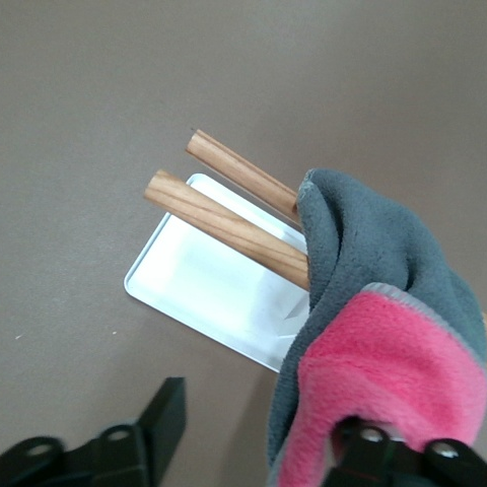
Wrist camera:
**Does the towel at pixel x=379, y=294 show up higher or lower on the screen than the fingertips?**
In the picture, the towel at pixel x=379, y=294 appears higher than the fingertips.

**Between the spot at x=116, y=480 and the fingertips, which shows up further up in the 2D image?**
In the 2D image, the fingertips appear further up.

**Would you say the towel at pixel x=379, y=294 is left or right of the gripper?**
That's right.

